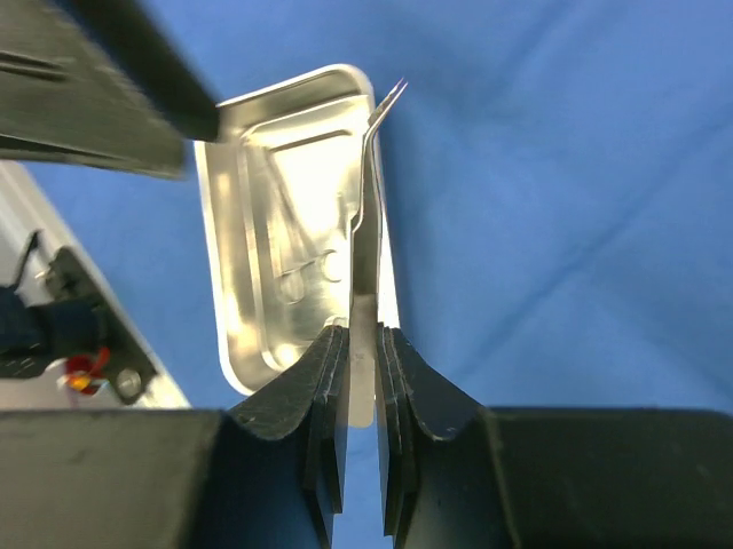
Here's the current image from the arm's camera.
pixel (720, 268) z-depth: 25.7 centimeters
pixel (401, 296) z-depth: 34.7 centimeters
pixel (504, 380) z-depth: 31.5 centimeters
pixel (584, 112) z-depth: 28.3 centimeters
